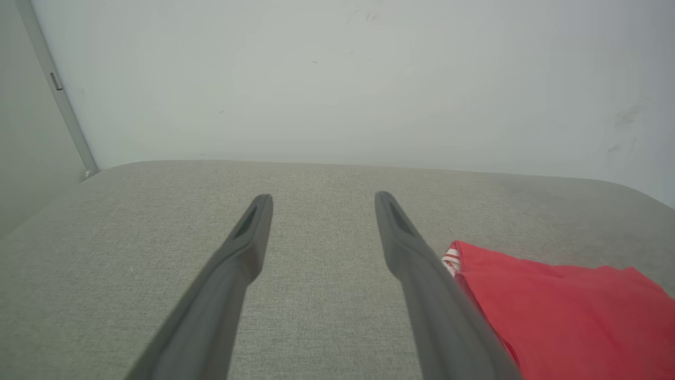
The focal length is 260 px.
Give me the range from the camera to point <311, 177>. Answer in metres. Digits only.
0.44

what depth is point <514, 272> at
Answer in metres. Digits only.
0.27

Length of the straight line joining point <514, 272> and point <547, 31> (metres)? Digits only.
0.58

